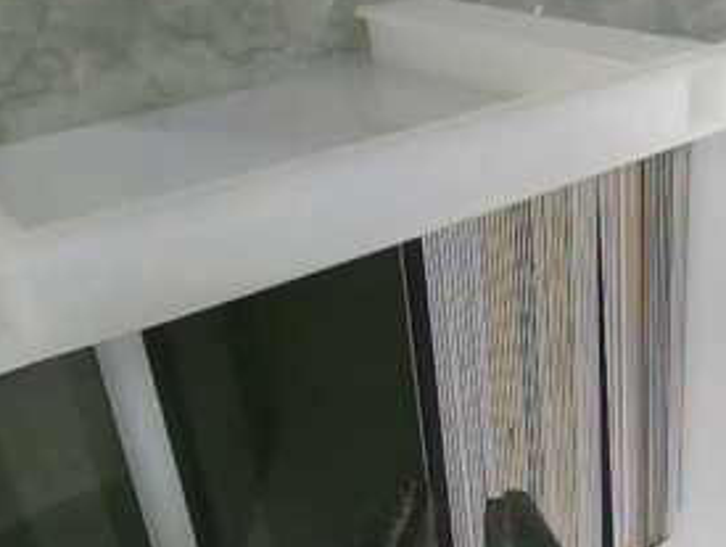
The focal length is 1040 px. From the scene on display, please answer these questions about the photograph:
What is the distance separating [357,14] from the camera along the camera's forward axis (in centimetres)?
19.1

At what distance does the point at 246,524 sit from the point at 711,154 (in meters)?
0.104

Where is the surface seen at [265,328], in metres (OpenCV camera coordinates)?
(-0.015, 0.009, 0.168)

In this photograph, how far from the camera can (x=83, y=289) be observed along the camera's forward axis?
9.7cm

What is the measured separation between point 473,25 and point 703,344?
68 millimetres

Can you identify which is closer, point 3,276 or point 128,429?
point 3,276

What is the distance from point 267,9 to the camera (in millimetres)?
183

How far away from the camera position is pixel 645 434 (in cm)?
18.0

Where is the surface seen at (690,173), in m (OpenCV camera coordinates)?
(0.053, -0.016, 0.165)

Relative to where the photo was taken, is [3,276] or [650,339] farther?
[650,339]

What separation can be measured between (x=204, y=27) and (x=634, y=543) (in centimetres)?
11.9

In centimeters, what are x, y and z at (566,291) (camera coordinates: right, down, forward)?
(3.1, 0.3, 15.8)

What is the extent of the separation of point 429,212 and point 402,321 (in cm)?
3.3

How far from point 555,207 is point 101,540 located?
0.320ft

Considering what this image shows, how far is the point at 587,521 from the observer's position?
0.178 meters

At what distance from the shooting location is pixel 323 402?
0.541ft

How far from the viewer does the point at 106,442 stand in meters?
0.179

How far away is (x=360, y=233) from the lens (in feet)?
0.365

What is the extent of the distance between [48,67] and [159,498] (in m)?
0.077

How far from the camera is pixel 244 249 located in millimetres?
104
